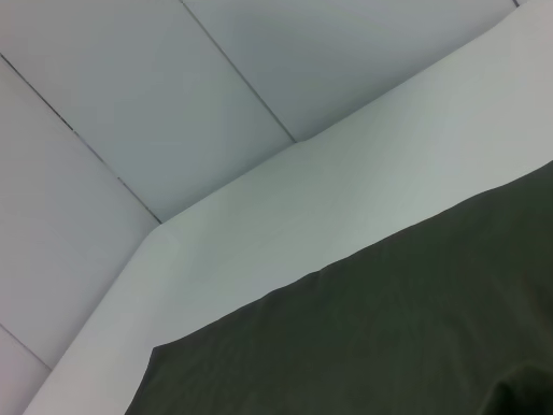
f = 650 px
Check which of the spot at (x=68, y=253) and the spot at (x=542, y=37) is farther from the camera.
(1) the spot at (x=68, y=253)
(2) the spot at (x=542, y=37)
(1)
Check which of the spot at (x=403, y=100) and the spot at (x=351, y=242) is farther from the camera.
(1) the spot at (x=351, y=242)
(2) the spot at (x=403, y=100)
(2)
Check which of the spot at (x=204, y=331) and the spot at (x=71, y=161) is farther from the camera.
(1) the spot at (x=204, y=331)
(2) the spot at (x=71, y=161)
(2)
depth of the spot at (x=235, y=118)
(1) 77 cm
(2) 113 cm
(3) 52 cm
(2)
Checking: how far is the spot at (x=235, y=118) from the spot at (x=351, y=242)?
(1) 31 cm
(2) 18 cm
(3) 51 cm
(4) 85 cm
(3)
